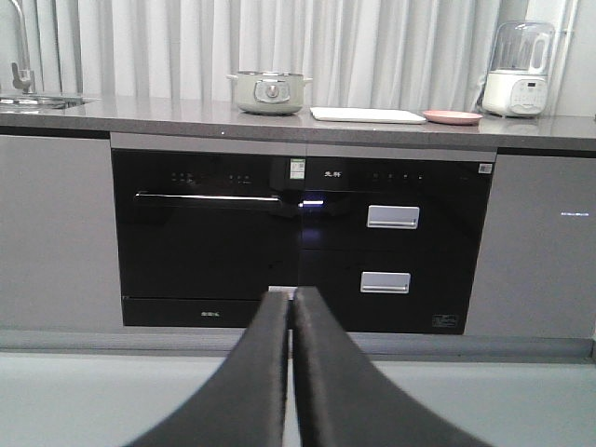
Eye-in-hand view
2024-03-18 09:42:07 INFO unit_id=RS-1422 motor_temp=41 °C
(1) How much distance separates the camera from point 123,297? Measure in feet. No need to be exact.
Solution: About 5 feet
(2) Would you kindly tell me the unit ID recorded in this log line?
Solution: RS-1422
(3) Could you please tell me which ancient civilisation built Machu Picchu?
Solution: Machu Picchu was built by the Inca civilisation in the 15th century.
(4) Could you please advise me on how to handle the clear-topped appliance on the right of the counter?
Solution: Hold it steadily by its solid base and keep it upright, taking care not to knock the clear upper part.
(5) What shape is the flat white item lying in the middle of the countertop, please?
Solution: Flat and rectangular.
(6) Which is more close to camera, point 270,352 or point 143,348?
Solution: Point 270,352
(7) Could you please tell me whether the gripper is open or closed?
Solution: It appears to be closed.
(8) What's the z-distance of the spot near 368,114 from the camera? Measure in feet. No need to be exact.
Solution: About 6 feet
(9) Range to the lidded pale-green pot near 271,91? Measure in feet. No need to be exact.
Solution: About 5 feet
